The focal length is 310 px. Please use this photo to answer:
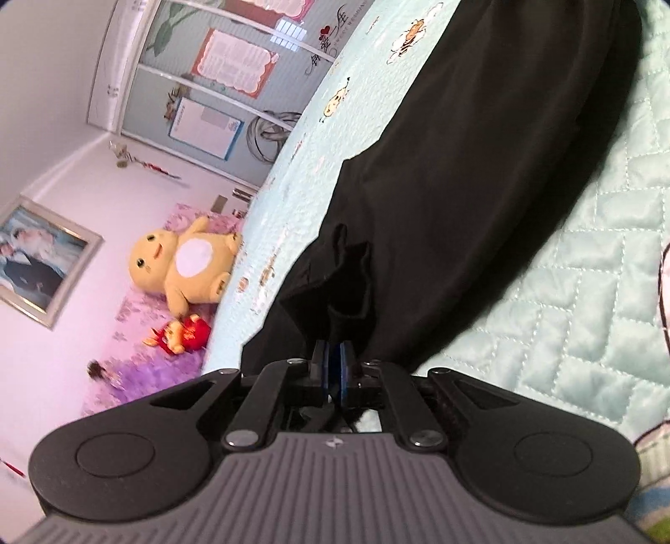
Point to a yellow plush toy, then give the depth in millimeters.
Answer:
[188,263], 1476 millimeters

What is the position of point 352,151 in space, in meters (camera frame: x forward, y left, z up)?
(0.441, -0.020, 0.185)

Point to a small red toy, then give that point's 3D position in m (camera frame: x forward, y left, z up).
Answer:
[184,332], at (1.328, 0.723, -0.266)

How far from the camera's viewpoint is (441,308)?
0.142 meters

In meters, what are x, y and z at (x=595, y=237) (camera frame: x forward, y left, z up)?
(0.095, -0.104, 0.015)

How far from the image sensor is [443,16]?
0.323 meters

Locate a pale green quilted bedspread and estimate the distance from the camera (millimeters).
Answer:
[586, 293], 93 millimeters

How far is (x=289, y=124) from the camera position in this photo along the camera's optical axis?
2.431 meters

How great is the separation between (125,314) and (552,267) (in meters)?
1.788

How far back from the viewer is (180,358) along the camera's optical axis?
1.256 m

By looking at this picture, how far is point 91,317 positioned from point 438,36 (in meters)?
1.972

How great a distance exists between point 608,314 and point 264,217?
3.601ft

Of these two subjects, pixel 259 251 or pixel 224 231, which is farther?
pixel 224 231

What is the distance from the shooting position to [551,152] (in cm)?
10.4

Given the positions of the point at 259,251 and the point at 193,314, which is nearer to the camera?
the point at 259,251

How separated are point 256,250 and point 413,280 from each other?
0.838 m

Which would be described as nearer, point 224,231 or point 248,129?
point 224,231

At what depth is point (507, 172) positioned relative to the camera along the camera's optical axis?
12.4 cm

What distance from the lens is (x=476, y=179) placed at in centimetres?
14.0

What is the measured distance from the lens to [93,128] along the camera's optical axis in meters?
2.148
